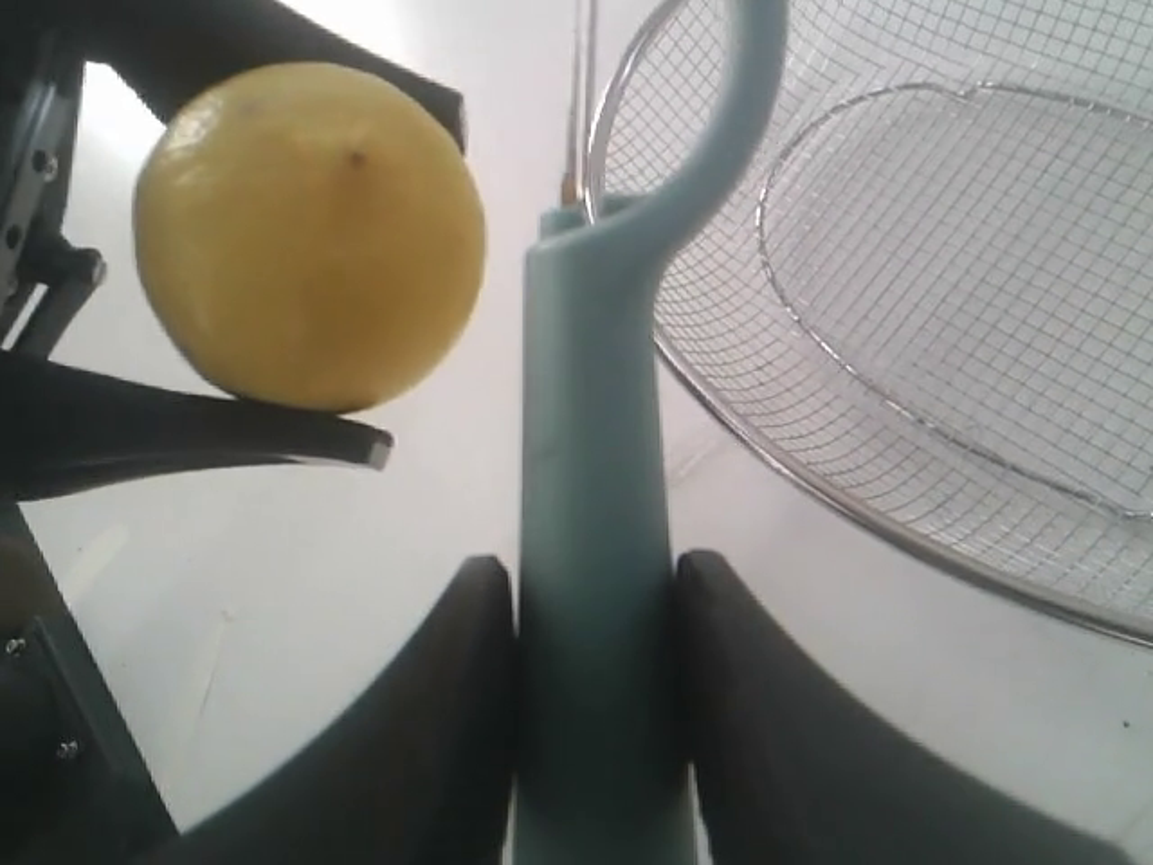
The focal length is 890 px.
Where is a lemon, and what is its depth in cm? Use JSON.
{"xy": [310, 215], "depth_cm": 12.5}
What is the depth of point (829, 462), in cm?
31.4
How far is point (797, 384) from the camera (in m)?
0.329
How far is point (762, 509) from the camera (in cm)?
32.2
